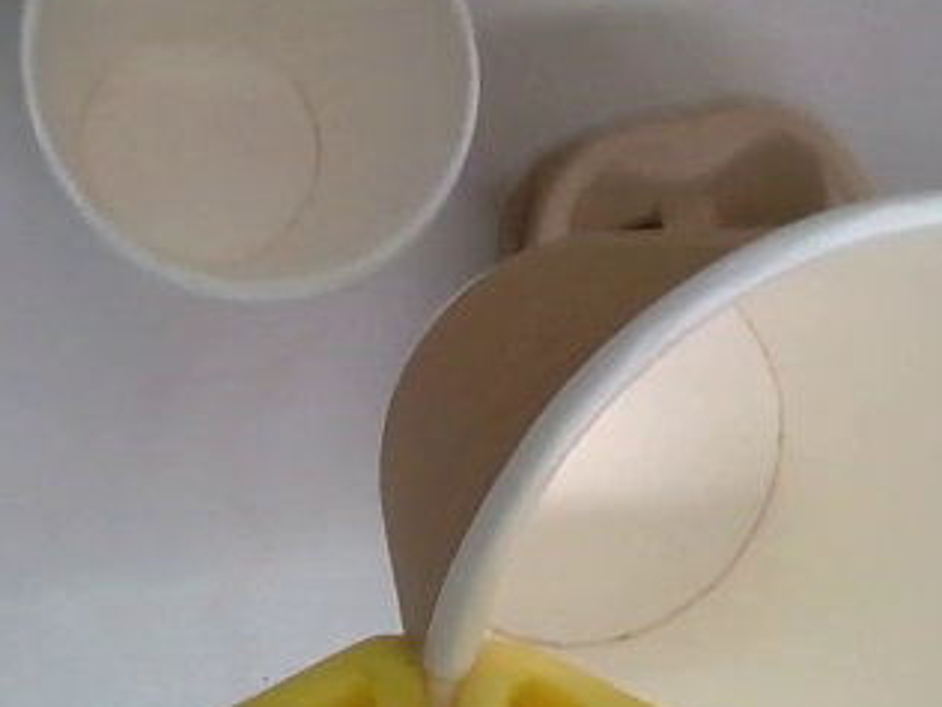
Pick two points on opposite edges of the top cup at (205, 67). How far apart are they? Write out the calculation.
Real size ≈ 8.6 cm
Edge pixels: (25, 67), (475, 67)
Size in the image = 475 − 25 = 450 px
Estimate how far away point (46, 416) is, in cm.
31.6
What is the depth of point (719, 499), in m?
0.164
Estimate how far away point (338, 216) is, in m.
0.284
